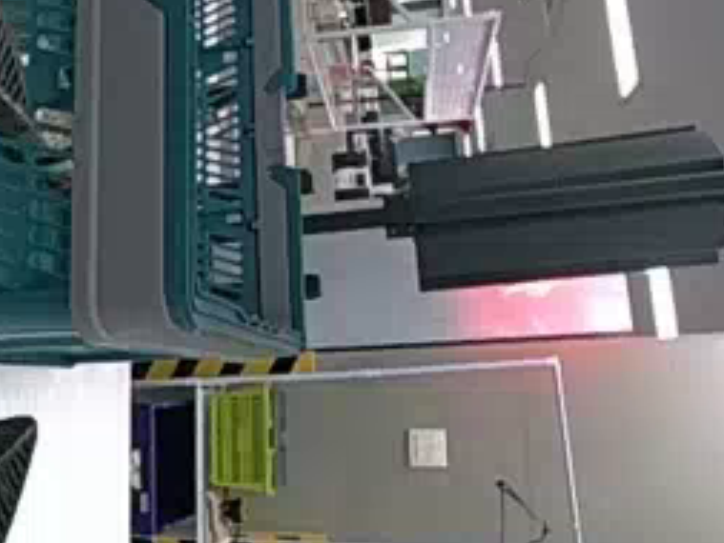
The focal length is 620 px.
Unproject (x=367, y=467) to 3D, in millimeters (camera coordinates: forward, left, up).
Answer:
(2230, -13, -698)

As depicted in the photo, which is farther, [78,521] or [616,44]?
[616,44]

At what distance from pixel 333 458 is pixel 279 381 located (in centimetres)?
38.8

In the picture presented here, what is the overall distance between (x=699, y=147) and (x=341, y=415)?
138.0cm

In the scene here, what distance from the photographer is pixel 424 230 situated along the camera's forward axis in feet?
5.16

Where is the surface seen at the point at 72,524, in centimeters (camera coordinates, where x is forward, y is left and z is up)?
(54.6, 26.9, -23.7)

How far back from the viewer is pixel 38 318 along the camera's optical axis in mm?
274

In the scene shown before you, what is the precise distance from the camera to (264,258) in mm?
580

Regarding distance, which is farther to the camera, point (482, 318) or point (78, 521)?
point (482, 318)

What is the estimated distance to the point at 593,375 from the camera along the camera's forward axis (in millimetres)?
2227

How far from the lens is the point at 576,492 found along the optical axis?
215.0 cm

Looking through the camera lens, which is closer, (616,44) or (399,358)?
(399,358)

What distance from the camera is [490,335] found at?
7.644 ft

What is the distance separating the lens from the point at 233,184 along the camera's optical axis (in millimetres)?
612

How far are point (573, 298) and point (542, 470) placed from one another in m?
0.62

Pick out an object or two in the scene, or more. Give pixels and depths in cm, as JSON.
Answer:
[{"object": "black fixture", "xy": [568, 212], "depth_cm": 156.3}, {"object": "reddish glow", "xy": [573, 307], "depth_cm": 234.9}]

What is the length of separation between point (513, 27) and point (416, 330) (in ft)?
12.98

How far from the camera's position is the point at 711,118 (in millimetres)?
3512
